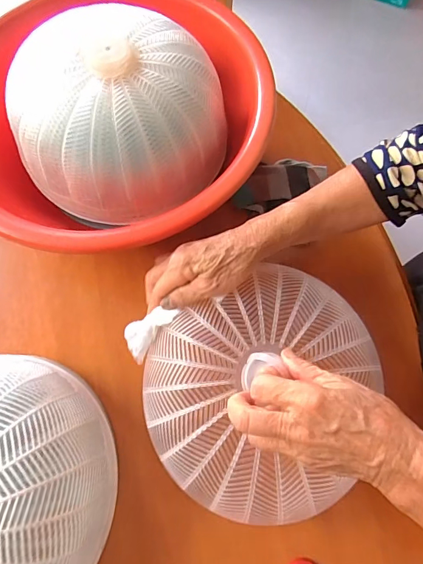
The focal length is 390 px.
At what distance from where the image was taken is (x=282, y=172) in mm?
475

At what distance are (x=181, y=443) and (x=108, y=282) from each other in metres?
0.21

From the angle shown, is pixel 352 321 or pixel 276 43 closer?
pixel 352 321

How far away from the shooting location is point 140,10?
1.307 feet

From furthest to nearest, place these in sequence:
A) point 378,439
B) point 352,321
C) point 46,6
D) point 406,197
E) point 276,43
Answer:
point 276,43 > point 46,6 > point 352,321 > point 406,197 > point 378,439

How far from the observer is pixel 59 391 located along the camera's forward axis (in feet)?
1.35

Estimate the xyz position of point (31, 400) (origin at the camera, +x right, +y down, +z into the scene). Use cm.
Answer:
(-16.1, 10.3, 39.0)

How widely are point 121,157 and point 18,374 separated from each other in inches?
9.07

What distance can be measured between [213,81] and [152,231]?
183 millimetres

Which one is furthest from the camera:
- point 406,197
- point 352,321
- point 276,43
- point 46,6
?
point 276,43

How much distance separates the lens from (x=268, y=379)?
30.8cm

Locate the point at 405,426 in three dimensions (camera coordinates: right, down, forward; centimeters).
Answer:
(13.4, 9.7, 28.0)

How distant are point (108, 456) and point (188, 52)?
411 mm

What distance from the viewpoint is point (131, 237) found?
0.38 m

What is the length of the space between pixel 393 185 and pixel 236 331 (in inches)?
7.60

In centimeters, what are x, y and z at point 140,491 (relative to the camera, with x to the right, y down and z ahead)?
(-6.8, 20.3, 43.6)

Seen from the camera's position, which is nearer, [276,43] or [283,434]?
[283,434]

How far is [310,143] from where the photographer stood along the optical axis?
1.739 feet

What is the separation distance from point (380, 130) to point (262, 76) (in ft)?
3.92

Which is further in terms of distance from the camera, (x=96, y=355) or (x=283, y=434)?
(x=96, y=355)

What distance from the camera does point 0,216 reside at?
39.4 centimetres

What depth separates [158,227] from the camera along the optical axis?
0.38 metres

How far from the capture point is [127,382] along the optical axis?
1.531 ft
